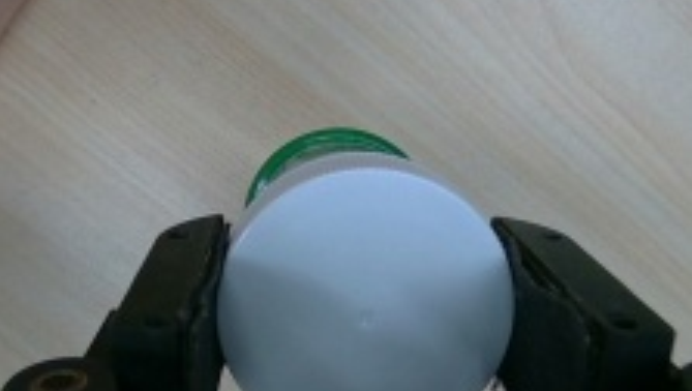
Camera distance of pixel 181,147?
0.188 meters

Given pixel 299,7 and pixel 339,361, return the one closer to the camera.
pixel 339,361

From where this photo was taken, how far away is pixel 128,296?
0.076 meters

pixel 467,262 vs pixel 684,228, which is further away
pixel 684,228

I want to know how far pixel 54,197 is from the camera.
0.187 meters

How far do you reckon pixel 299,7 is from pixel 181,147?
0.050 meters

